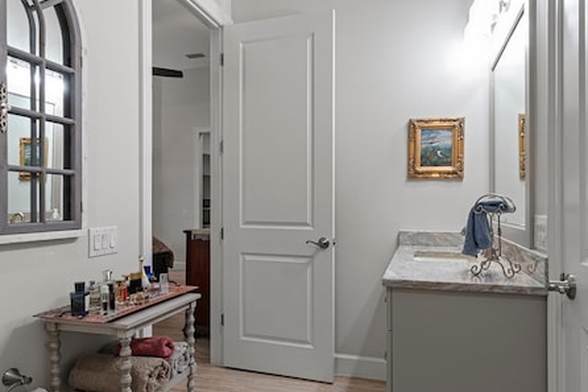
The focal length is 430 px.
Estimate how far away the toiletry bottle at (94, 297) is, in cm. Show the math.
Endpoints: (94, 281), (94, 312)
Real size ~ 11.6 cm
Apparent size = 312 - 281 = 31 px
Depth = focal length * real size / apparent size = 430 * 11.6 / 31 = 160.9 cm
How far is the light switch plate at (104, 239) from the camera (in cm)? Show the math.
Endpoints: (102, 226), (102, 255)
Real size ~ 12.4 cm
Apparent size = 255 - 226 = 29 px
Depth = focal length * real size / apparent size = 430 * 12.4 / 29 = 183.9 cm
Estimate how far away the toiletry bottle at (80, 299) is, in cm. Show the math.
Endpoints: (79, 281), (79, 316)
Real size ~ 12.3 cm
Apparent size = 316 - 281 = 35 px
Depth = focal length * real size / apparent size = 430 * 12.3 / 35 = 151.1 cm
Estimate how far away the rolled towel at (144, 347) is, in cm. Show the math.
Endpoints: (114, 346), (174, 348)
Real size ~ 24.4 cm
Apparent size = sqrt((174 - 114)**2 + (348 - 346)**2) = 60 px
Depth = focal length * real size / apparent size = 430 * 24.4 / 60 = 174.9 cm
